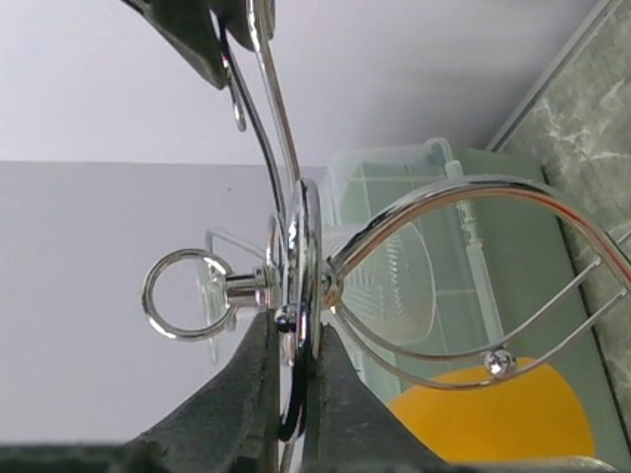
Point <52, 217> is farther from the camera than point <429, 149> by 0.10 m.
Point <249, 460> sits 0.07 m from the camera.
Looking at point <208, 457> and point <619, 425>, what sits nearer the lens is point <208, 457>.
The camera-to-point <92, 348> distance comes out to 0.64 m.
